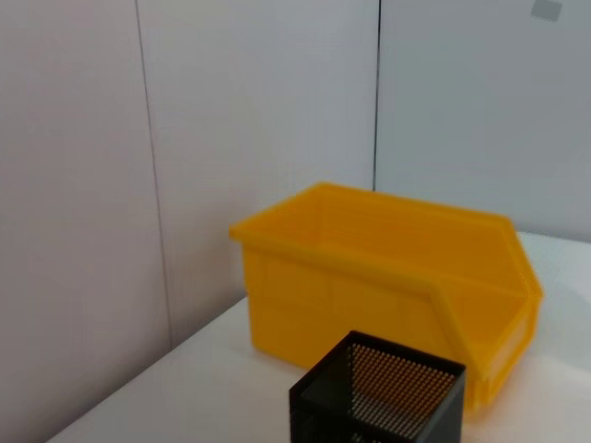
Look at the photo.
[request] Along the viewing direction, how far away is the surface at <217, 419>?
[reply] 48.4 cm.
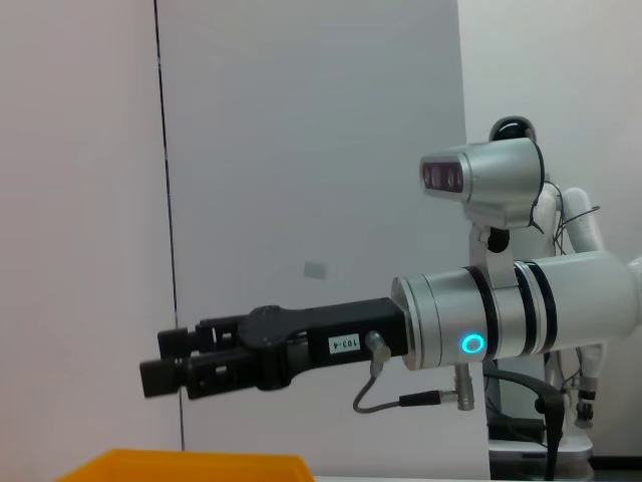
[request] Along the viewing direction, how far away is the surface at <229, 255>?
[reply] 80.0 cm.
